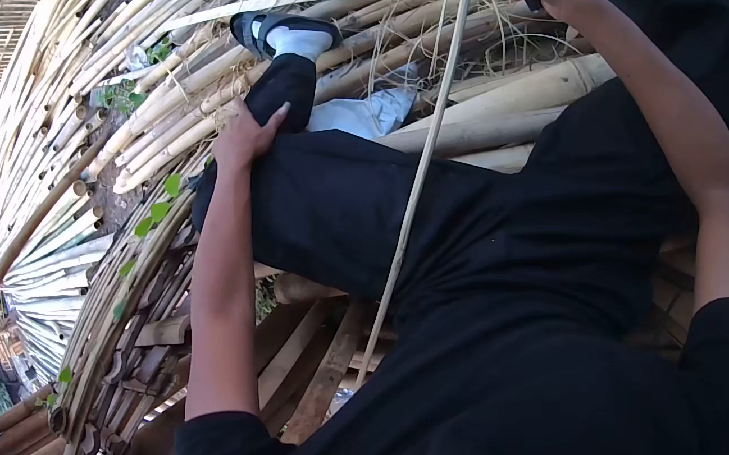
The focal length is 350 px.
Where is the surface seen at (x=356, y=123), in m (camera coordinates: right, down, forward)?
(-0.015, -0.209, 0.671)

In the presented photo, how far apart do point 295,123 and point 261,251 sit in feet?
0.740

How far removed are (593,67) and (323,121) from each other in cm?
52.1

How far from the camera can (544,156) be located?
13.43 inches

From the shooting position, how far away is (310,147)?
1.529 feet

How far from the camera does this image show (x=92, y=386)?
1.106 ft

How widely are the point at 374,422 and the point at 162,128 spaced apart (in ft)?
3.827

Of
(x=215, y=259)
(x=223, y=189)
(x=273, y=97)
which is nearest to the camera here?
(x=215, y=259)

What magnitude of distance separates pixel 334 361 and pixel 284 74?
519 mm

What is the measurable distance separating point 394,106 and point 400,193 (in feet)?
1.027

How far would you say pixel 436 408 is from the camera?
18.4 centimetres

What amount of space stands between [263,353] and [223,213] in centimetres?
39.1

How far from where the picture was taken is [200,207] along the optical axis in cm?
44.9

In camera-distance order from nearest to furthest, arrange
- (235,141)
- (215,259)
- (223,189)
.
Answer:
(215,259)
(223,189)
(235,141)

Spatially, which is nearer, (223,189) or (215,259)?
(215,259)

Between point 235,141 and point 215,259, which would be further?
point 235,141

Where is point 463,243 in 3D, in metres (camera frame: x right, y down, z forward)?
(0.110, 0.017, 0.372)

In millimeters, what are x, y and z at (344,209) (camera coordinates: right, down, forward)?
(-25, -23, 434)

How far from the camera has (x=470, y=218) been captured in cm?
37.4

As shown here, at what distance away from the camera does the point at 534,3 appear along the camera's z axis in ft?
0.911

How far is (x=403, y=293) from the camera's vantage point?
431 millimetres

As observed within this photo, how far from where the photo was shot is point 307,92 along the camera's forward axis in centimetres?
58.3
